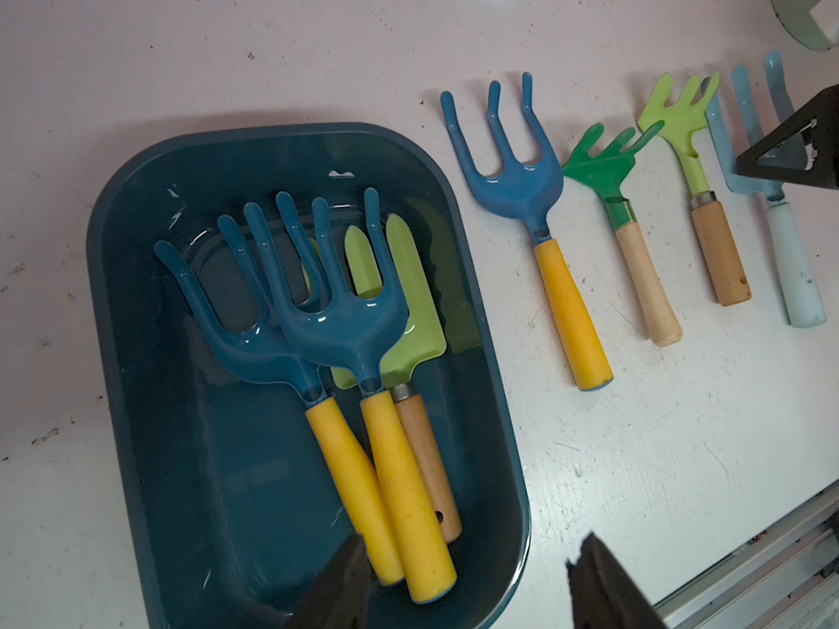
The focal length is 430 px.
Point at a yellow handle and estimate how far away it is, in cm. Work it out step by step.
Pixel: (581, 345)
Endpoints: (543, 242), (597, 387)
Span in pixels = √((597 - 543)² + (387 - 242)²) = 155 px
Real span ≈ 10.0 cm
Depth = focal length · real span / span in pixels = 430 · 10.0 / 155 = 27.7 cm
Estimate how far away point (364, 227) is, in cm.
28.0
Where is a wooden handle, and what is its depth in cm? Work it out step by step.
Pixel: (664, 326)
Endpoints: (622, 227), (670, 344)
Span in pixels = √((670 - 622)² + (344 - 227)²) = 126 px
Real span ≈ 8.8 cm
Depth = focal length · real span / span in pixels = 430 · 8.8 / 126 = 30.0 cm
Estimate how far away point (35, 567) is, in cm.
20.9
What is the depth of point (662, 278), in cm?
34.9
